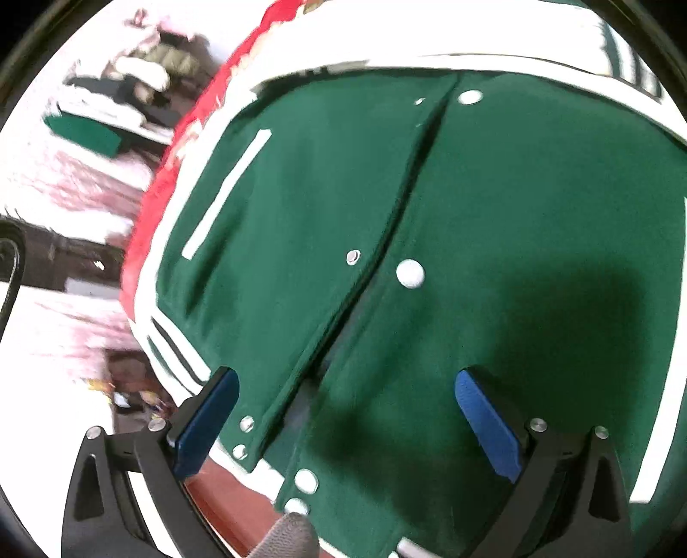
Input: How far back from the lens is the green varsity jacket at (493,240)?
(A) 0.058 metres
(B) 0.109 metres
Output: B
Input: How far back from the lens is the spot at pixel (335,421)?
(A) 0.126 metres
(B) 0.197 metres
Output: A
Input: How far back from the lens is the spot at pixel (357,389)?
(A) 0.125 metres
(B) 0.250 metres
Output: A
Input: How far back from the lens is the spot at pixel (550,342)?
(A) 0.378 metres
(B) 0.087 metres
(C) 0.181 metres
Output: B
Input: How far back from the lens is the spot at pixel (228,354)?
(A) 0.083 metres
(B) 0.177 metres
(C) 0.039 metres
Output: B
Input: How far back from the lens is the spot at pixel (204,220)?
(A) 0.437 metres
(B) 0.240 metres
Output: B
